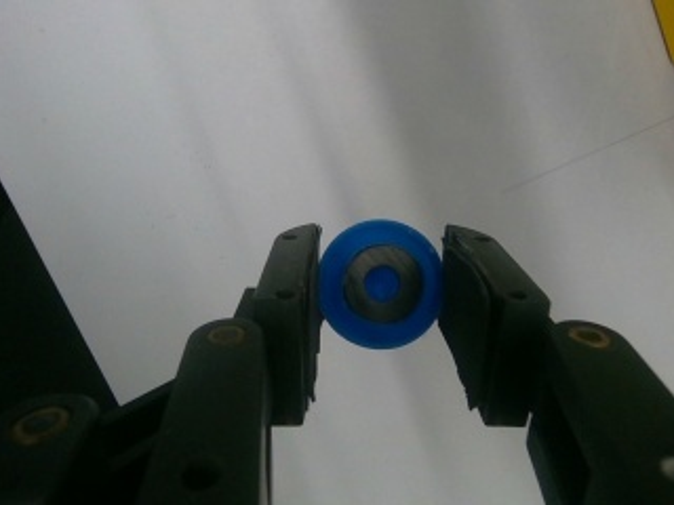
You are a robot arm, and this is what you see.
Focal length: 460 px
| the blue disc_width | 24 mm |
